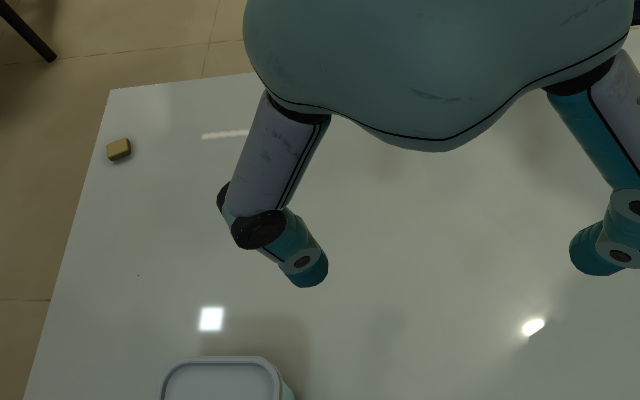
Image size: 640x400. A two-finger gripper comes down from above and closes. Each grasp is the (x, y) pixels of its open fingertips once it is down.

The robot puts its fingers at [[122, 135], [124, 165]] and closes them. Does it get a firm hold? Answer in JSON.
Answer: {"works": true}

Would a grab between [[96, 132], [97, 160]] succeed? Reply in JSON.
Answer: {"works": false, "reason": "misses"}

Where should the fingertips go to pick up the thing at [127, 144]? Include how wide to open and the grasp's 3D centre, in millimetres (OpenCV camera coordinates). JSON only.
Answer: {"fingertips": [[119, 136], [122, 165]], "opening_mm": 40, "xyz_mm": [-210, -52, 581]}

